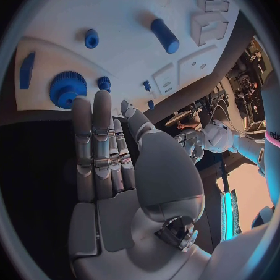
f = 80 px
Of the two, the spot at pixel (180, 84) and the spot at pixel (70, 107), the farther is the spot at pixel (180, 84).
The spot at pixel (185, 84) is at a depth of 255 millimeters.
The spot at pixel (141, 89) is at a depth of 203 millimeters.
A string stretched from the spot at pixel (180, 84) to the spot at pixel (141, 89) would measure 139 millimeters.
